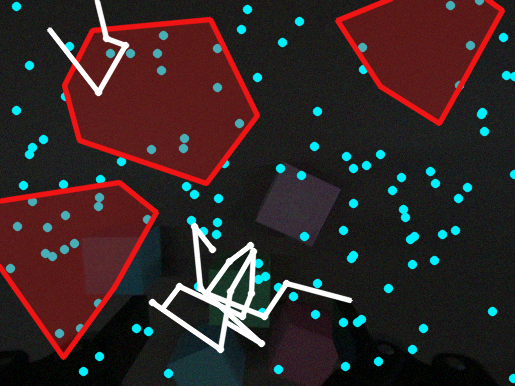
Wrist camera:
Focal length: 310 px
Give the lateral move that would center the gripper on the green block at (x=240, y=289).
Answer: Left 1.0 cm
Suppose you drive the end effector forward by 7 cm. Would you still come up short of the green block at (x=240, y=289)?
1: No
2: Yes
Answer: 2: Yes
